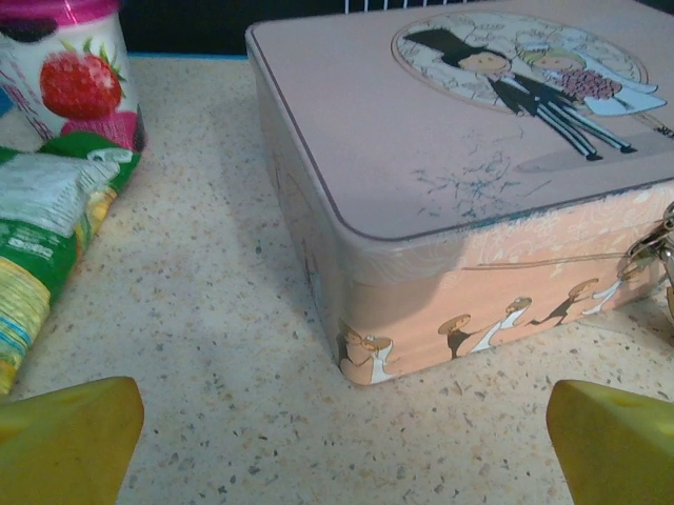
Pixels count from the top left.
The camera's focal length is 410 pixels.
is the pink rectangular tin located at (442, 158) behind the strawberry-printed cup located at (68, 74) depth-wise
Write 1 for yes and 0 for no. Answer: 0
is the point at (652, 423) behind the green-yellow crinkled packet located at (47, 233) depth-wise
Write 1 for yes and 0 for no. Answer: 0
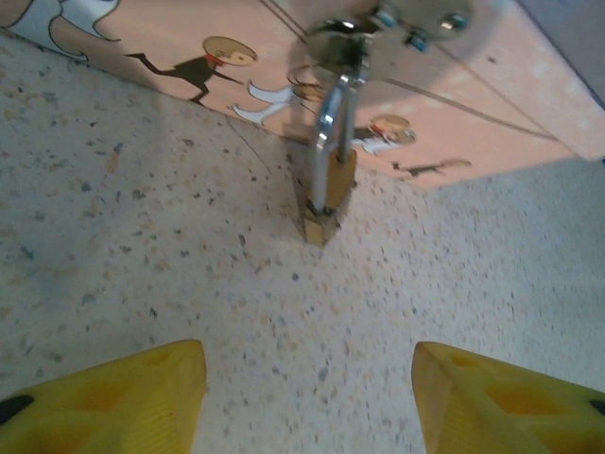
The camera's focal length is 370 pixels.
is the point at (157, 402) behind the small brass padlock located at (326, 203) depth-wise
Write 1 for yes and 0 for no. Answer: 0
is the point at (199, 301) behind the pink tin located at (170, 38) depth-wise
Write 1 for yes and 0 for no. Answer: 1
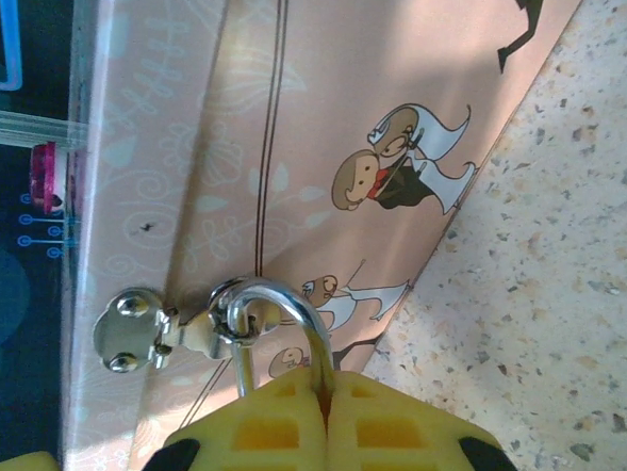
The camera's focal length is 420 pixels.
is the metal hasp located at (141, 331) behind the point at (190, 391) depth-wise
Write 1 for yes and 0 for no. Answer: 0
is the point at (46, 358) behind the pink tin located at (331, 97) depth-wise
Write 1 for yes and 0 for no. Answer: 1
